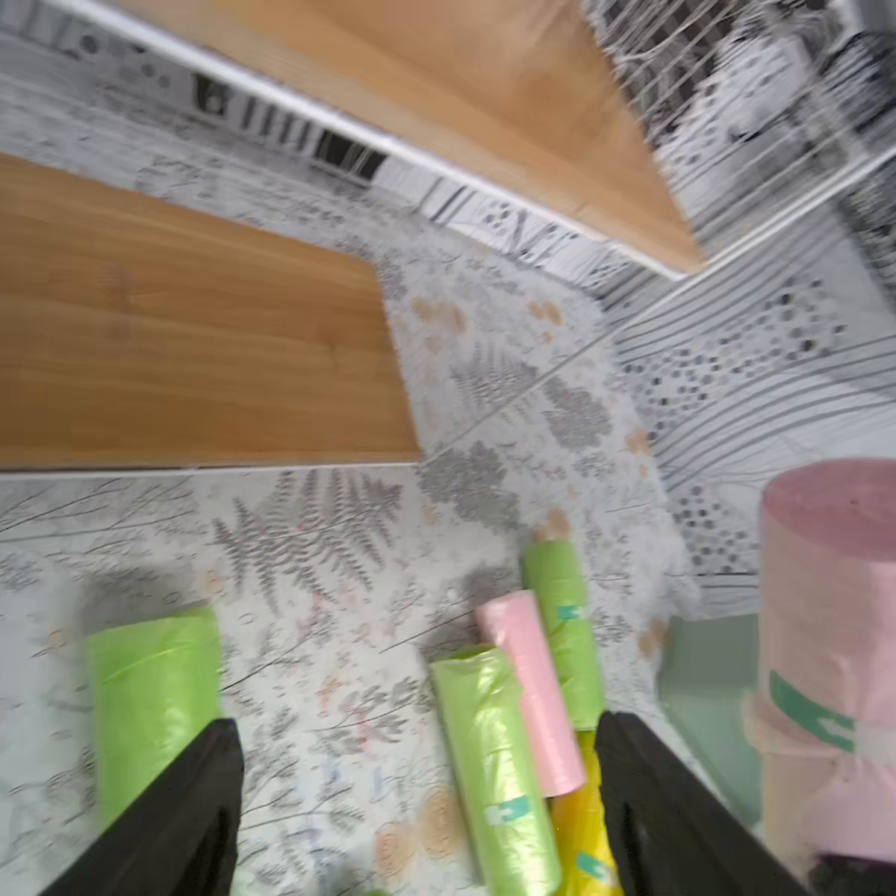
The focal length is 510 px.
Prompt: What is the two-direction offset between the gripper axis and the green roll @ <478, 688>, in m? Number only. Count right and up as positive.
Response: [+0.043, -0.200]

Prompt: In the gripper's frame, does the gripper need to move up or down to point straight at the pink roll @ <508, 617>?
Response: down

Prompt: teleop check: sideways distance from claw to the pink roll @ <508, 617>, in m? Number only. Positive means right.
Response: +0.072

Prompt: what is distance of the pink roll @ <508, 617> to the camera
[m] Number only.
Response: 0.388

